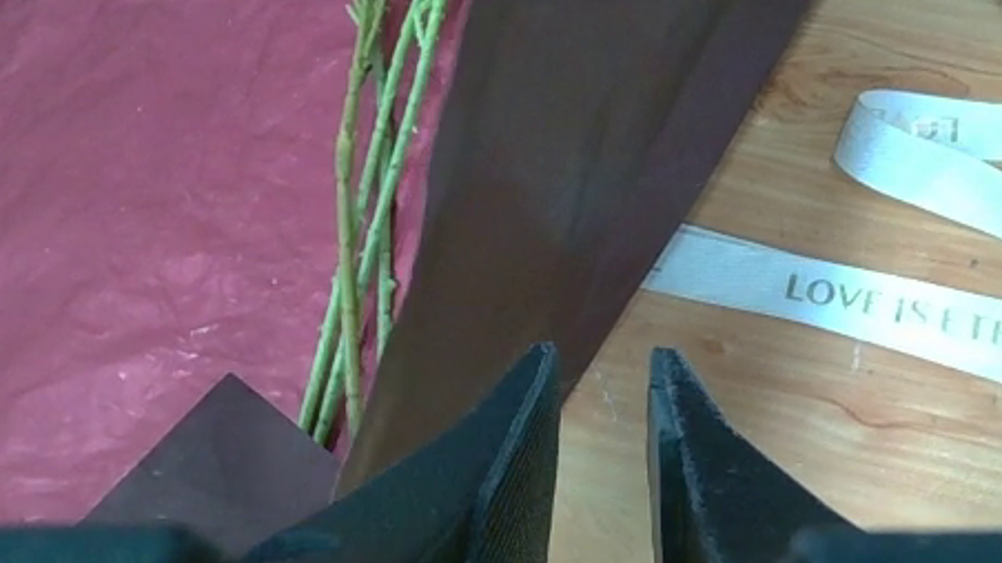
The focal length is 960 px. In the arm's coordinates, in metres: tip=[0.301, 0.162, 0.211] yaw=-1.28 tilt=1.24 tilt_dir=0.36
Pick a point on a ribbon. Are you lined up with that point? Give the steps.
Ribbon: pixel (923, 151)
Spot straight below the gripper: (740, 503)
Gap right in the image ≈ 0.071 m
Gap up in the image ≈ 0.121 m
Image right, in the arm's axes = (cos(yaw), sin(yaw)) = (cos(-1.28), sin(-1.28)) = (0.287, -0.958)
Image up, in the arm's axes = (-sin(yaw), cos(yaw)) = (0.958, 0.287)
Move = gap right × image right + gap up × image up = 0.071 × (0.287, -0.958) + 0.121 × (0.958, 0.287) = (0.136, -0.033) m
Goal = tip + move = (0.301, 0.162) + (0.136, -0.033) = (0.437, 0.129) m
Distance to move = √(0.136² + (-0.033)²) = 0.140 m
Lined up (within 0.02 m)? 0.140 ≥ 0.02, so no
